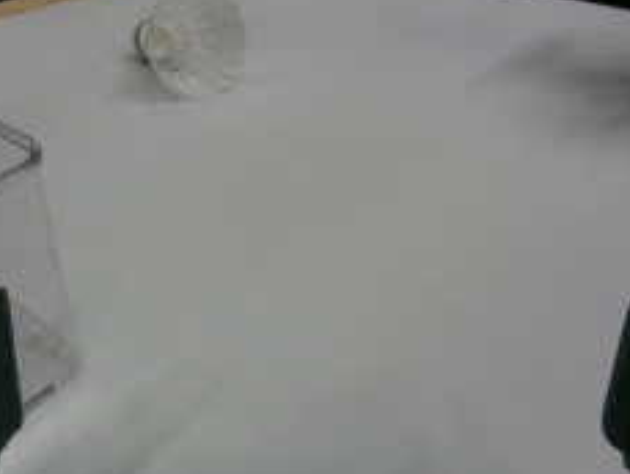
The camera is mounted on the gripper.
### Does the white plastic shuttlecock fit in 34 mm of space side to side? True or false?
False

### What distance separates the white plastic shuttlecock from the camera, in millimeters? Tell me briefly.
Depth: 367 mm.

